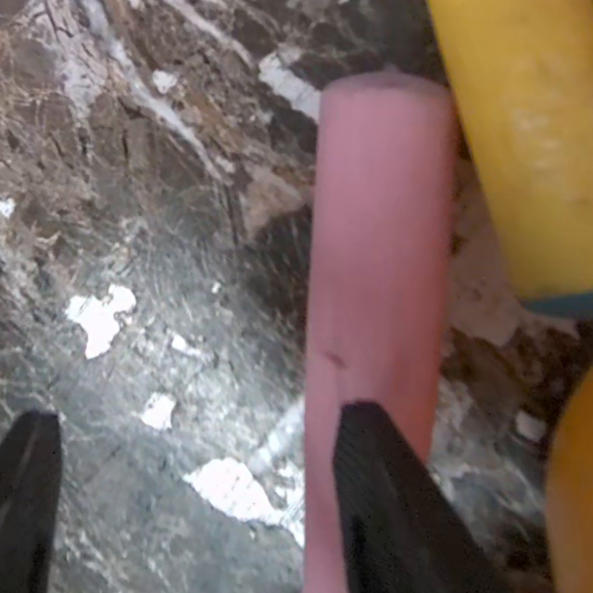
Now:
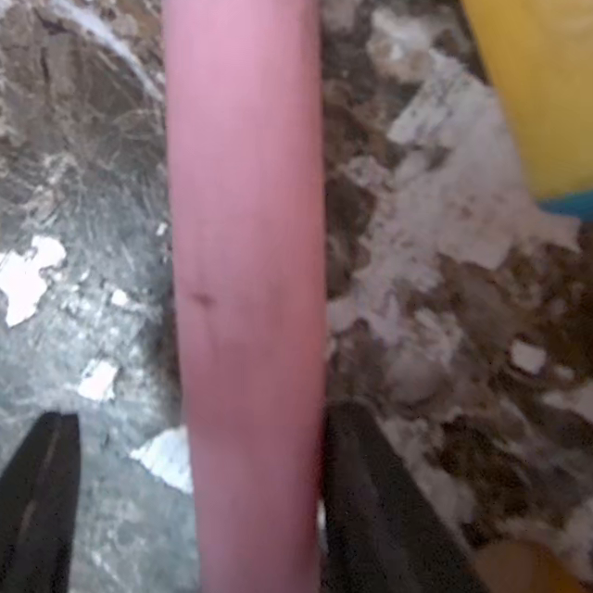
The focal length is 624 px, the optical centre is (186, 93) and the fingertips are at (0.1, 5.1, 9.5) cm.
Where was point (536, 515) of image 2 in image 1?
[536, 569]
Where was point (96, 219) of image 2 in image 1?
[162, 274]
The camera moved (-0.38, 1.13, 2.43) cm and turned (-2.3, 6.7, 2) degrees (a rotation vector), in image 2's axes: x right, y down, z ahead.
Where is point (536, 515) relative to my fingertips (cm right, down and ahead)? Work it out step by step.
Match in image 1: (536, 569)
Lens distortion: small
Without the rotation = (536, 569) rotated by (2.3, -6.7, -2) degrees = (452, 496)
Shift in x = 452 - 536 = -84 px
Pixels from centre = 452 - 186 = 266 px
Depth = (focal length * move right - pixels from centre * move ahead) / shift = (624 * (-0.38) - 266 * 2.43) / (-84) = (-237.12 - 646.38) / (-84) = -883.5 / (-84) = 10.5 cm
Right of the camera ≈ 5.9 cm
Down from the camera ≈ 6.6 cm
From the fingertips = (right, down, depth) - fingertips = (5.9, 6.6, 10.5) - (0.1, 5.1, 9.5) = (5.8, 1.5, 1.0) cm
Is that point where the fingertips would close? no
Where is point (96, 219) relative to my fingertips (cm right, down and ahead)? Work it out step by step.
Match in image 1: (162, 274)
Lens distortion: small, but non-square pixels can throw off triangulation
Depth ≈ 12.1 cm
Right of the camera ≈ -1.7 cm
Down from the camera ≈ 2.3 cm
From the fingertips = (right, down, depth) - fingertips = (-1.7, 2.3, 12.1) - (0.1, 5.1, 9.5) = (-1.8, -2.8, 2.6) cm
Is that point where the fingertips would close? no
